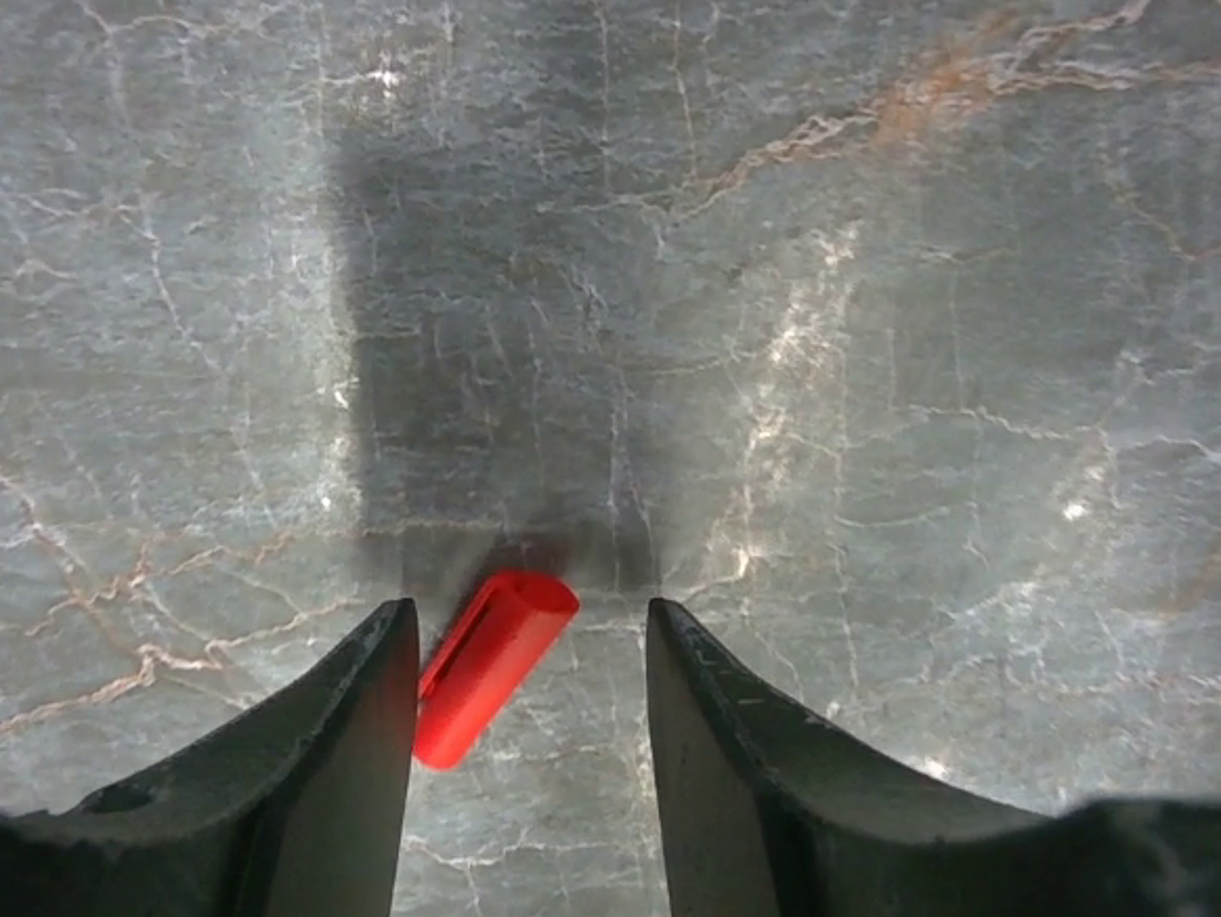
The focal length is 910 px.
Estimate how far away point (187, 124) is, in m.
0.118
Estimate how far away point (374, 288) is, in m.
0.129
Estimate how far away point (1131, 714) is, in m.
0.170
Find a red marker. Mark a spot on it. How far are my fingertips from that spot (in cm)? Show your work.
Where the fingertips would meet: at (531, 619), depth ≈ 14.9 cm
Red marker: at (519, 613), depth ≈ 14.7 cm
Ahead = object depth − fingertip depth = 14.7 − 14.9 = -0.2 cm
Right of the fingertips ≈ -0.2 cm
Down from the fingertips ≈ -0.1 cm
Total distance = √(ahead² + right² + down²) = √((-0.2)² + (-0.2)² + (-0.1)²) = 0.3 cm
